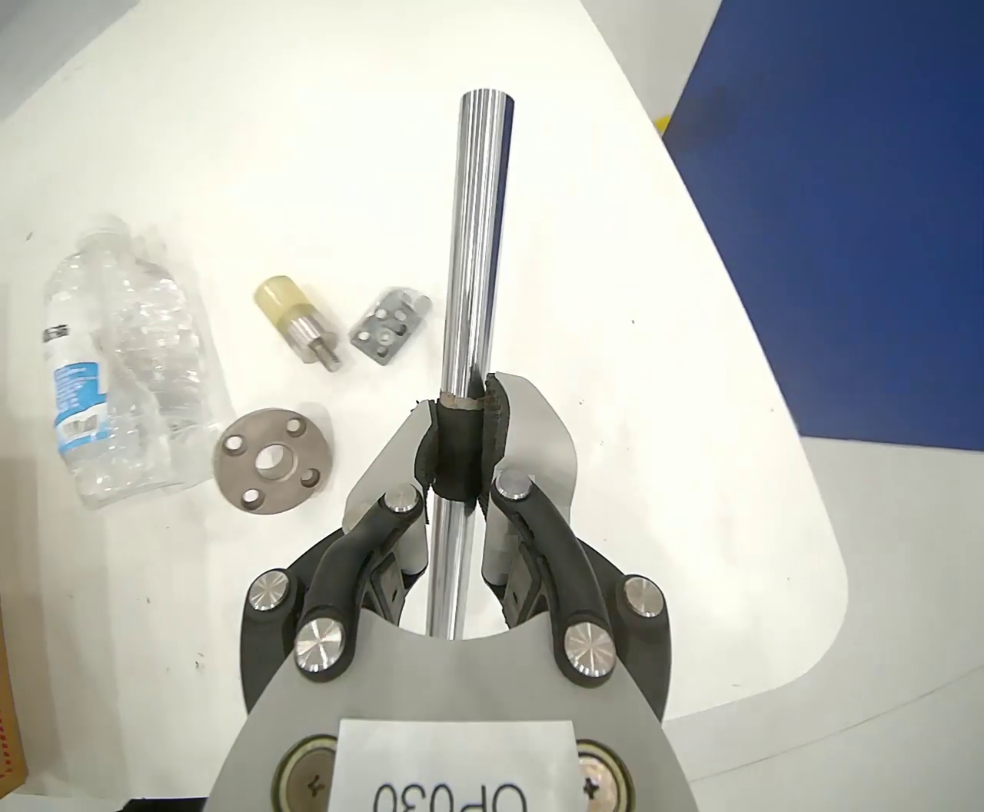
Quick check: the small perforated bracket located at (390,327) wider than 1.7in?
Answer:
no
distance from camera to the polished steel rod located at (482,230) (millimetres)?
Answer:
102mm from the camera.
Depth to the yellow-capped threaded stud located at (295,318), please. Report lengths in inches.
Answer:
About 8.0in.
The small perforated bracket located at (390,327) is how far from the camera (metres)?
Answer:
0.204m or so.
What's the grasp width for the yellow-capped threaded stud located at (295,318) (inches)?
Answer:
Looks like 0.9in.
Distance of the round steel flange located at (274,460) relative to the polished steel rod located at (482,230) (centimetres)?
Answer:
16.5cm
